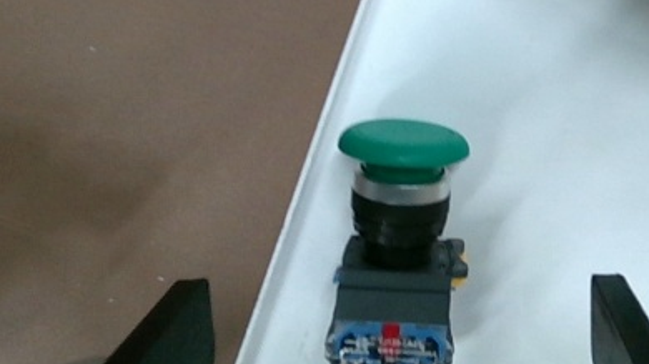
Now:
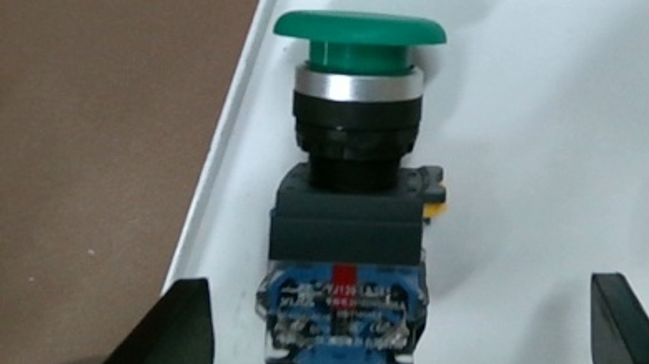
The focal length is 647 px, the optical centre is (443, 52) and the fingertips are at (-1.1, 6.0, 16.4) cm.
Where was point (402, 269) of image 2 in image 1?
[434, 327]
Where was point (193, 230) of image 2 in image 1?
[270, 289]
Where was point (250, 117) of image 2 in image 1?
[314, 196]
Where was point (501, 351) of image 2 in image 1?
out of view
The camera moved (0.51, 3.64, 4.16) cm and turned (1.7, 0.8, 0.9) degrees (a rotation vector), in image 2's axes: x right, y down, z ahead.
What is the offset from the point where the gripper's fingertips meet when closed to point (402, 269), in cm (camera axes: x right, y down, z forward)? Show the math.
In image 1: (434, 327)
Lens distortion: small
Corrected for the turn = (434, 327) rotated by (-1.7, -0.8, -0.9) degrees = (429, 350)
Parallax in y = 350 − 269 = 81 px
Pixels from centre = 350 − 52 = 298 px
Depth = (focal length × move down − pixels from centre × move ahead) / parallax = (647 × 3.64 − 298 × 4.16) / 81 = (2355.08 − 1239.68) / 81 = 1115.4 / 81 = 13.8 cm
Right of the camera = (x − centre x) × depth / focal length = (402 − 443) × 13.8 / 647 = -0.9 cm
Down from the camera = (y − centre y) × depth / focal length = (269 − 52) × 13.8 / 647 = 4.6 cm
Offset = (right, down, depth) − fingertips = (-0.9, 4.6, 13.8) − (-1.1, 6.0, 16.4) = (0.2, -1.4, -2.6) cm
Between the fingers? maybe
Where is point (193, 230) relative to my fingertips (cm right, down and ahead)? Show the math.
In image 1: (270, 289)
Lens distortion: small
Corrected for the turn = (270, 289) rotated by (-1.7, -0.8, -0.9) degrees = (262, 315)
Parallax in y = 315 − 230 = 85 px
Pixels from centre = 315 − 52 = 263 px
Depth = (focal length × move down − pixels from centre × move ahead) / parallax = (647 × 3.64 − 263 × 4.16) / 85 = (2355.08 − 1094.08) / 85 = 1261 / 85 = 14.8 cm
Right of the camera = (x − centre x) × depth / focal length = (193 − 443) × 14.8 / 647 = -5.7 cm
Down from the camera = (y − centre y) × depth / focal length = (230 − 52) × 14.8 / 647 = 4.1 cm
Offset = (right, down, depth) − fingertips = (-5.7, 4.1, 14.8) − (-1.1, 6.0, 16.4) = (-4.6, -1.9, -1.6) cm
Between the fingers? no
